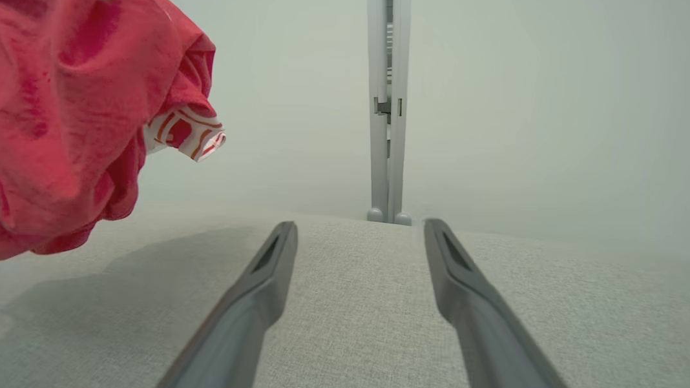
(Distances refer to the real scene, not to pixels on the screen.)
- How far is the spot at pixel (687,206) from the spot at pixel (543,74)?
- roughly 385 mm
- What distance is the spot at pixel (431,378) from the camera at?
- roughly 224 mm
- Looking at this photo, what's the depth of the spot at pixel (400,303)?
- roughly 295 mm
- Please report the distance between the lens and the spot at pixel (157,343).
- roughly 264 mm
- If you stretched a string from the spot at pixel (358,188) straight to the spot at pixel (400,303), how long would it be?
- roughly 509 mm
- Depth to the spot at pixel (687,206), please.
- roughly 581 mm
